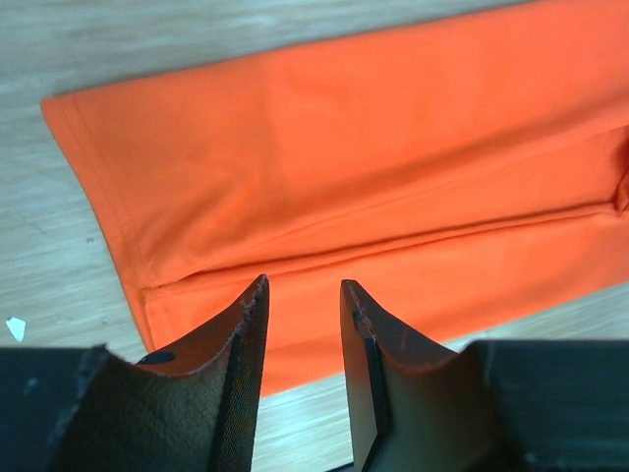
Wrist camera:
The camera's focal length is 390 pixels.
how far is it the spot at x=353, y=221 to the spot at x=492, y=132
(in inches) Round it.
4 inches
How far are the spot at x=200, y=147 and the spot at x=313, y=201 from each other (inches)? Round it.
3 inches
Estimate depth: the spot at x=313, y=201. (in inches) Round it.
9 inches
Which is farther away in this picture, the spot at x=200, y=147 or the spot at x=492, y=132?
the spot at x=492, y=132
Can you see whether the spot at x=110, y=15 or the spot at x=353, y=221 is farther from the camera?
the spot at x=353, y=221
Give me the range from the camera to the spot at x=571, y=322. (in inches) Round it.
15 inches
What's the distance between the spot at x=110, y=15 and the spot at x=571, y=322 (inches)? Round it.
17 inches
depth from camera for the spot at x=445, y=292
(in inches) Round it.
12 inches
